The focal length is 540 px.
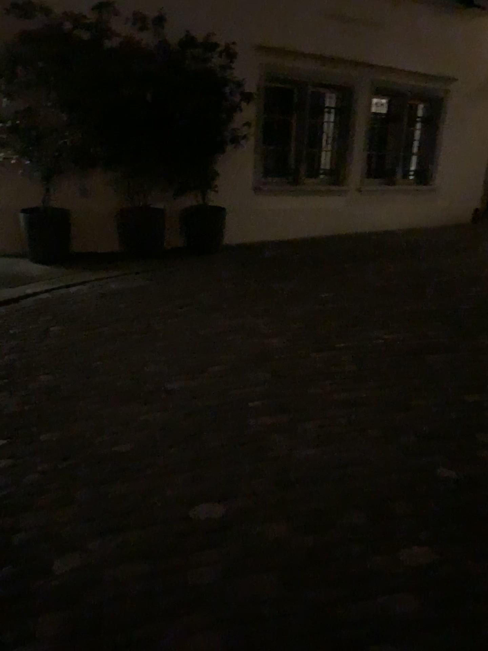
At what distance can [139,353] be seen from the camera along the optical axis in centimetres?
355

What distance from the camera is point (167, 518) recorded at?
202 centimetres

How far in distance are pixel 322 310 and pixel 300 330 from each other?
22.1 inches

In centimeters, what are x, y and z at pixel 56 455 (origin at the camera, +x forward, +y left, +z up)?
(242, 84, -61)

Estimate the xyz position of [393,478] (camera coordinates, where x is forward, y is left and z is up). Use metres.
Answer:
(2.25, -0.63, -0.67)

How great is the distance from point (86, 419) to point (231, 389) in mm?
811

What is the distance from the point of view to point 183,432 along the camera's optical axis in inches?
103

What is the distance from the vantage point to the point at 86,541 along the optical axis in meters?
1.90

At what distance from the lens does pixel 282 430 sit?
8.69ft

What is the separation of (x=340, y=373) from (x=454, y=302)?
1961mm

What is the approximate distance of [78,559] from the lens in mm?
1822

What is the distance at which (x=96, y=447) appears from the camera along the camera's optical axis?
97.6 inches

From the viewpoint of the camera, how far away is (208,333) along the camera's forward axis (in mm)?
3943

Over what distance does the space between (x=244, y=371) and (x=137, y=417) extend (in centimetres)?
79

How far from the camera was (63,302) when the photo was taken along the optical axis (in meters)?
4.69

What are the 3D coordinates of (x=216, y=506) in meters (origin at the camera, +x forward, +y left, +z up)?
(2.09, 0.10, -0.73)

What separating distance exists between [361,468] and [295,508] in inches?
16.0
